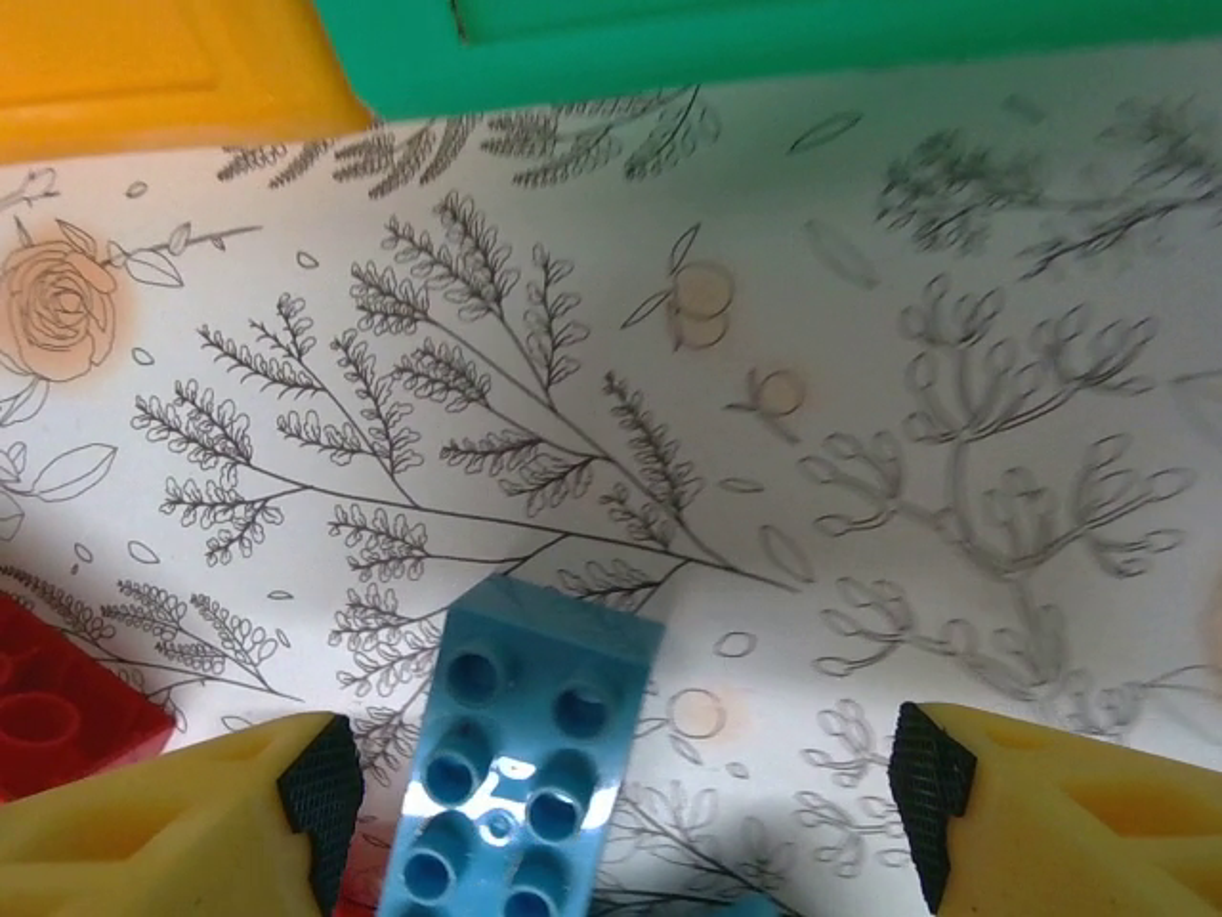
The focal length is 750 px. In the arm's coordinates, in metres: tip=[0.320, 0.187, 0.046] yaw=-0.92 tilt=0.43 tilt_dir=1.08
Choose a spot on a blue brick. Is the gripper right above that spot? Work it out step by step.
Blue brick: at (526, 746)
Going straight down, the gripper lands at: (642, 702)
Gap right in the image ≈ -0.017 m
Gap up in the image ≈ -0.007 m
Image right, in the arm's axes = (cos(yaw), sin(yaw)) = (cos(-0.92), sin(-0.92)) = (0.606, -0.796)
Image up, in the arm's axes = (-sin(yaw), cos(yaw)) = (0.796, 0.606)
Move = gap right × image right + gap up × image up = -0.017 × (0.606, -0.796) + (-0.007) × (0.796, 0.606) = (-0.016, 0.009) m
Target = tip + move = (0.320, 0.187) + (-0.016, 0.009) = (0.304, 0.196) m
Distance to move = √((-0.016)² + 0.009²) = 0.018 m
Lined up (within 0.02 m)? 0.018 < 0.02, so yes
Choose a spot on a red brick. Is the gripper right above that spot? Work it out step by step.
Red brick: at (58, 719)
Going straight down, the gripper lands at: (642, 702)
Gap right in the image ≈ -0.106 m
Gap up in the image ≈ -0.010 m
Image right, in the arm's axes = (cos(yaw), sin(yaw)) = (cos(-0.92), sin(-0.92)) = (0.606, -0.796)
Image up, in the arm's axes = (-sin(yaw), cos(yaw)) = (0.796, 0.606)
Move = gap right × image right + gap up × image up = -0.106 × (0.606, -0.796) + (-0.010) × (0.796, 0.606) = (-0.072, 0.078) m
Target = tip + move = (0.320, 0.187) + (-0.072, 0.078) = (0.248, 0.265) m
Distance to move = √((-0.072)² + 0.078²) = 0.106 m
Lined up (within 0.02 m)? 0.106 ≥ 0.02, so no
